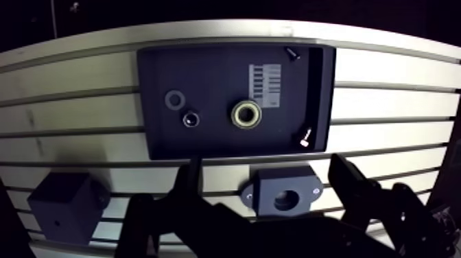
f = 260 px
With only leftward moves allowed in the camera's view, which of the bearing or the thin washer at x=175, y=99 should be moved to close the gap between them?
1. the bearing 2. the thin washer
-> 1.
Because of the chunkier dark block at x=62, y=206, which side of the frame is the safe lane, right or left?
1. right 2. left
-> 1.
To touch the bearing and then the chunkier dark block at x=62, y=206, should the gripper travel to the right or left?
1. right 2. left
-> 2.
